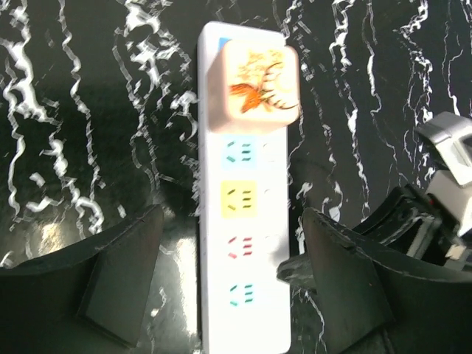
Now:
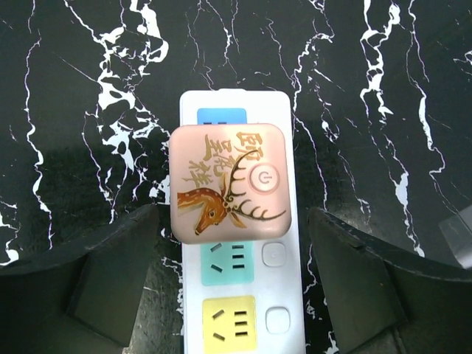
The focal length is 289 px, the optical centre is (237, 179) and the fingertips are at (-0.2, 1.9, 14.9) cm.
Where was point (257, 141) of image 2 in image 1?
[280, 57]
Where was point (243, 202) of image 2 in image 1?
[270, 96]
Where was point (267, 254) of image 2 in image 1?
[265, 152]
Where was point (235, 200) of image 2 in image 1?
[265, 94]
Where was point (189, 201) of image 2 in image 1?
[238, 91]
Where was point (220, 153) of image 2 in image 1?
[256, 62]
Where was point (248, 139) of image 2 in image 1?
[274, 55]
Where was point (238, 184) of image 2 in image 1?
[268, 84]
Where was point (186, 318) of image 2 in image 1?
[207, 195]
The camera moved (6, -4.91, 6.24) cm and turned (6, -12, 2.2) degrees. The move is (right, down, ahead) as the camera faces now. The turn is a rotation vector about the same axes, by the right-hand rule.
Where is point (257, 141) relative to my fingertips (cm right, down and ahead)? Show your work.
In image 1: (280, 57)
Lens distortion: small
Without the rotation = (280, 57) rotated by (-6, 12, -2.2) degrees = (338, 83)
Shift in x = 338 - 257 = 81 px
Pixels from centre = 338 - 237 = 101 px
Depth = (focal length · move right - pixels from centre · move ahead) / shift = (289 · 6 - 101 · 6.24) / 81 = (1734 - 630.24) / 81 = 1103.76 / 81 = 13.6 cm
Right of the camera = (x - centre x) · depth / focal length = (257 - 237) · 13.6 / 289 = 0.9 cm
Down from the camera = (y - centre y) · depth / focal length = (141 - 179) · 13.6 / 289 = -1.8 cm
From the fingertips = (right, down, depth) - fingertips = (0.9, -1.8, 13.6) - (-0.2, 1.9, 14.9) = (1.1, -3.7, -1.3) cm
Is that point where the fingertips would close? no
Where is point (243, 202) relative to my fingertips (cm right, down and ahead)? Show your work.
In image 1: (270, 96)
Lens distortion: small
Without the rotation = (270, 96) rotated by (-6, 12, -2.2) degrees = (329, 123)
Shift in x = 329 - 243 = 86 px
Pixels from centre = 329 - 237 = 92 px
Depth = (focal length · move right - pixels from centre · move ahead) / shift = (289 · 6 - 92 · 6.24) / 86 = (1734 - 574.08) / 86 = 1159.92 / 86 = 13.5 cm
Right of the camera = (x - centre x) · depth / focal length = (243 - 237) · 13.5 / 289 = 0.3 cm
Down from the camera = (y - centre y) · depth / focal length = (202 - 179) · 13.5 / 289 = 1.1 cm
From the fingertips = (right, down, depth) - fingertips = (0.3, 1.1, 13.5) - (-0.2, 1.9, 14.9) = (0.5, -0.8, -1.4) cm
Is that point where the fingertips would close? maybe
